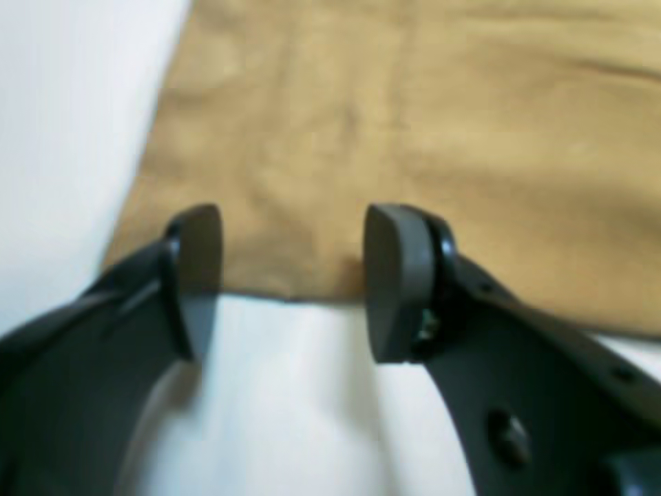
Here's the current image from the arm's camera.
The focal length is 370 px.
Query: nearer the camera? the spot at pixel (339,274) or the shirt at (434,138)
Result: the spot at pixel (339,274)
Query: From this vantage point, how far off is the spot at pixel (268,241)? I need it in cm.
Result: 14.7 centimetres
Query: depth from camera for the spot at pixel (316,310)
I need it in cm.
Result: 14.7 centimetres
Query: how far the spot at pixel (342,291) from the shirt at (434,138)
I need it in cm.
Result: 8.1 centimetres
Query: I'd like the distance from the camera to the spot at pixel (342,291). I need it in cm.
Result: 14.7 centimetres
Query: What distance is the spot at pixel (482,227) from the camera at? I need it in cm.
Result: 16.5 centimetres
